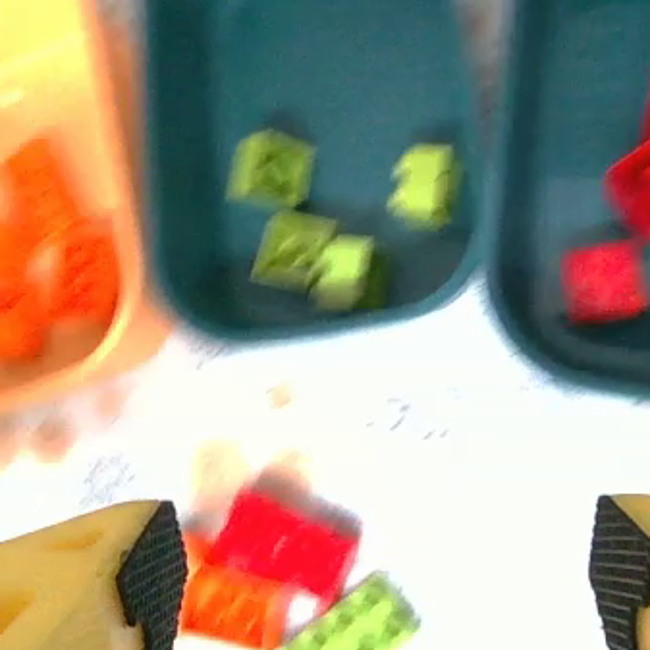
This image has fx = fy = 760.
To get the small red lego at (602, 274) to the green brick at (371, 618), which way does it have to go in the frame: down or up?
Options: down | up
down
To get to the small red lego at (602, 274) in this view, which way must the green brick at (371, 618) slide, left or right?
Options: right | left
right
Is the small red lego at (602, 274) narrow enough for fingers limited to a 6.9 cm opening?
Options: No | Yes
Yes
